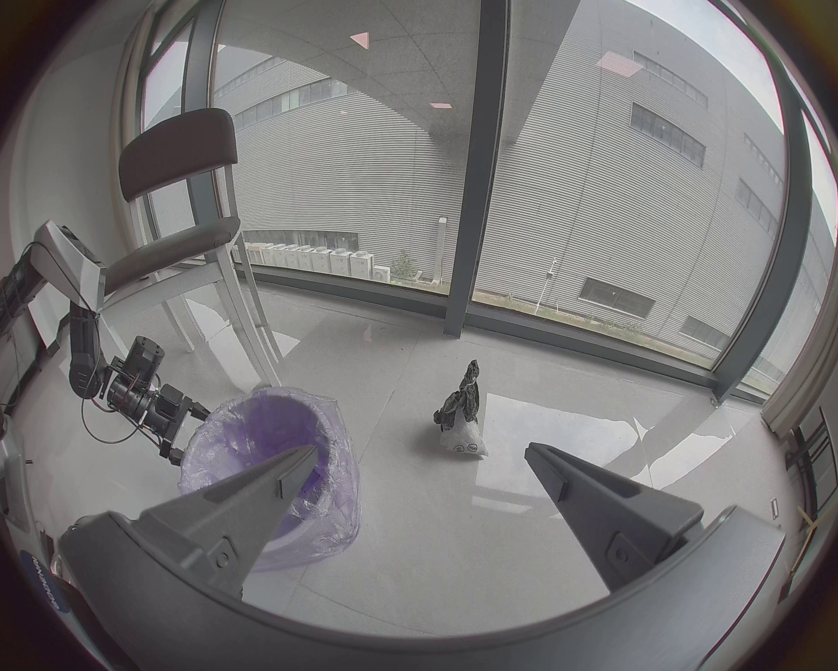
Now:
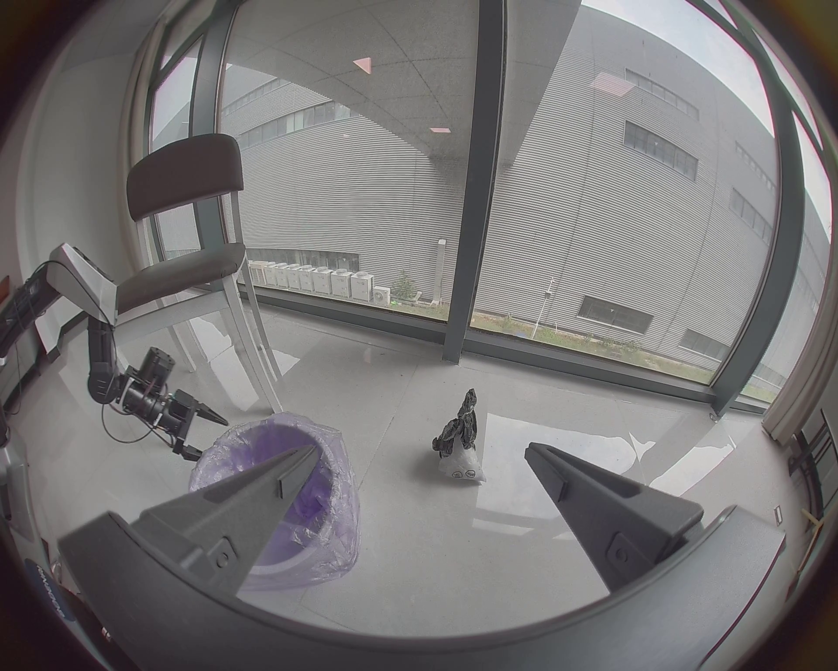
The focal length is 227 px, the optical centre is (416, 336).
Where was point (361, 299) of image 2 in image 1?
[361, 278]
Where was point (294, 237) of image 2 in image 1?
[293, 216]
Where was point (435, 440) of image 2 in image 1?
[436, 413]
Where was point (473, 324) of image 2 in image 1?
[474, 300]
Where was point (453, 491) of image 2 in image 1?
[454, 465]
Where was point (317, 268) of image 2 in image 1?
[315, 248]
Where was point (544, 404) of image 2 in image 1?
[544, 383]
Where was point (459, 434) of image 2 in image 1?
[461, 407]
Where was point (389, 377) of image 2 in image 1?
[388, 355]
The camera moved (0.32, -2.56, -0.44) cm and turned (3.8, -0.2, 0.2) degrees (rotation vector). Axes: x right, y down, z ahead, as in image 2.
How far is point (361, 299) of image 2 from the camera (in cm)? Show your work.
Match in image 1: (361, 278)
Lens distortion: small
Without the rotation = (361, 278) rotated by (-3.8, 0.2, -0.2) degrees = (362, 294)
Parallax in y = 294 − 299 = -5 px, too small to triangulate
Depth ≈ 101.0 cm
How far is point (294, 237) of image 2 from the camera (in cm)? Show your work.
Match in image 1: (293, 216)
Lens distortion: too large to triangulate
Depth ≈ 94.4 cm
